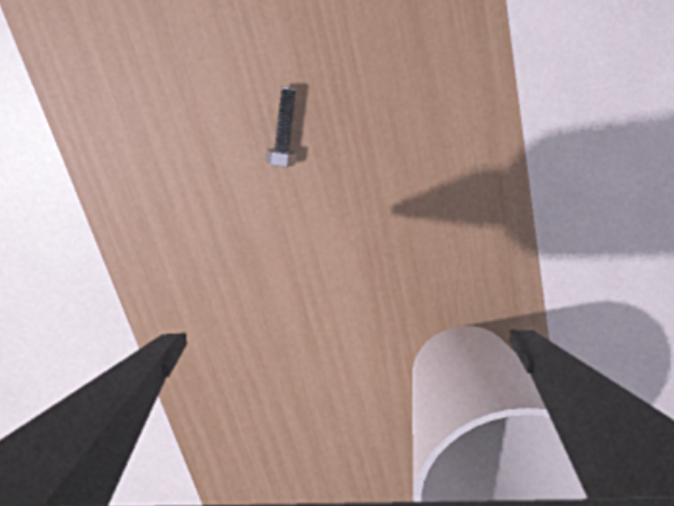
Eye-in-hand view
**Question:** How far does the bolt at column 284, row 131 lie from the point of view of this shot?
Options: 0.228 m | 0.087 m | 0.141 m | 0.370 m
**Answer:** 0.228 m

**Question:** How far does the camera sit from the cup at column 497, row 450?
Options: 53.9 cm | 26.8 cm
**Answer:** 26.8 cm

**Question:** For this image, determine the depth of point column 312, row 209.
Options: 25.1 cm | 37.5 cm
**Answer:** 25.1 cm

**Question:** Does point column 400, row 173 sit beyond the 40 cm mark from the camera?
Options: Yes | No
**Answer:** No

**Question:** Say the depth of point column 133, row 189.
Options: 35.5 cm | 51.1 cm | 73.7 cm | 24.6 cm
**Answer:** 24.6 cm

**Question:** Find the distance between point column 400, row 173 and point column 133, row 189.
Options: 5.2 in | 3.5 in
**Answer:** 5.2 in

